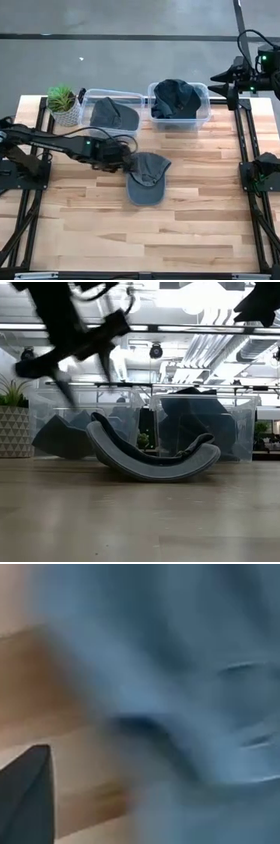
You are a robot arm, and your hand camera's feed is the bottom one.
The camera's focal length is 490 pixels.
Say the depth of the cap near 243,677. 221 mm
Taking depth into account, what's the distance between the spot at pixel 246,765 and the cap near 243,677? 41 mm
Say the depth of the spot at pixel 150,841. 241 mm
